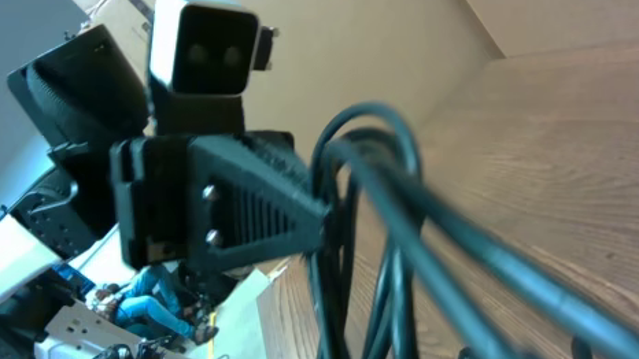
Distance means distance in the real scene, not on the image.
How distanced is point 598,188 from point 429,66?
0.606 meters

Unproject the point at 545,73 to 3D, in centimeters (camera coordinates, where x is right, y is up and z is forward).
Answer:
(41.3, 19.4, 84.2)

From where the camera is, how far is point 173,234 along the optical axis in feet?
0.703

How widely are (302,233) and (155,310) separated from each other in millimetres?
3280

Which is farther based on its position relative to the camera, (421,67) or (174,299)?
(174,299)

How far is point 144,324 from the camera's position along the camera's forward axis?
3.030m

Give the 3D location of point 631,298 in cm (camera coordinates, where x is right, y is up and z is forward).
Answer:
(28.8, -11.0, 41.4)

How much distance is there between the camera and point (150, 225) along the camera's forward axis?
0.206 meters

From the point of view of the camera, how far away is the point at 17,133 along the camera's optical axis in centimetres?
309.7

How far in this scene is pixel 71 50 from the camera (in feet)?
0.790

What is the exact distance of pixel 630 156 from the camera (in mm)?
546

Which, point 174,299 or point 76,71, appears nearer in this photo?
point 76,71

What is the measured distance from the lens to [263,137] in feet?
0.727

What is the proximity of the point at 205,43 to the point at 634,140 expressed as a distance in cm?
56.6

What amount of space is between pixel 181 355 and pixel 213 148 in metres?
0.379

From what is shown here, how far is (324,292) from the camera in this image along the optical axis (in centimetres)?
17.4

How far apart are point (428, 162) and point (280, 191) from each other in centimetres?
78.7

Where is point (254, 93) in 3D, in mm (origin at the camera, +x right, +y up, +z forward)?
(-146, 189, 996)

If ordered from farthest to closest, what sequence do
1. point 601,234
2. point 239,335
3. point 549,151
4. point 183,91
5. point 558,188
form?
point 239,335
point 549,151
point 558,188
point 601,234
point 183,91

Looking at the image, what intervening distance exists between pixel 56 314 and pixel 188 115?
37.4 cm

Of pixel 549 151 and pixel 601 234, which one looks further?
pixel 549 151

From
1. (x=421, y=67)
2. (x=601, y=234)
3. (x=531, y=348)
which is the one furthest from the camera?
(x=421, y=67)

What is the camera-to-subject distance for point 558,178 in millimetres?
606
